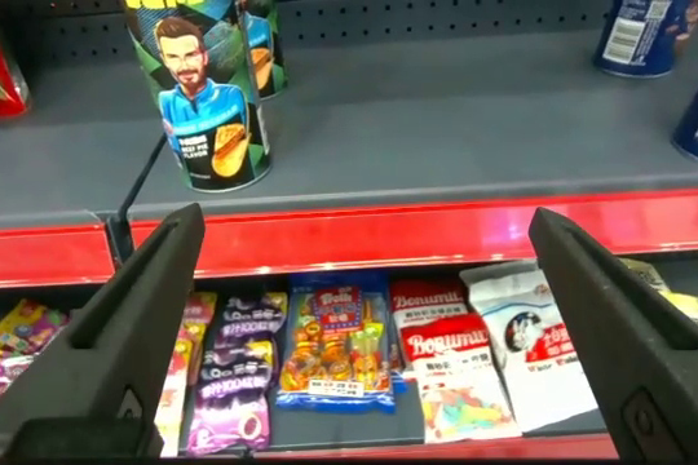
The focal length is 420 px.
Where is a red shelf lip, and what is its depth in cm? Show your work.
Location: (684, 218)
Endpoints: (472, 202), (476, 261)
Size in the image = sqrt((476 - 472)**2 + (261 - 202)**2) = 59 px
Actual size ~ 3.9 cm
Depth = focal length * actual size / size in the image = 420 * 3.9 / 59 = 27.8 cm
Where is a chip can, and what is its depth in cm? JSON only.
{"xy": [188, 34], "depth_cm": 22.3}
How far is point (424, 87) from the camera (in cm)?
39.7
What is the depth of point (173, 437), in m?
0.57
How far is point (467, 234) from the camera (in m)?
0.27
